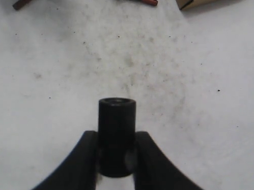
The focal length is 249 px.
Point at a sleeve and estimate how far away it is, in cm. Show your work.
Pixel: (117, 116)
Edge pixels: (117, 97), (117, 177)
Span in the image = 177 - 97 = 80 px
True span ≈ 3.6 cm
Depth = focal length × true span / span in the image = 249 × 3.6 / 80 = 11.2 cm
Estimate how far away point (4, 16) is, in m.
0.35
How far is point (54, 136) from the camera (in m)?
0.34
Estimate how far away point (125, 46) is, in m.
0.38
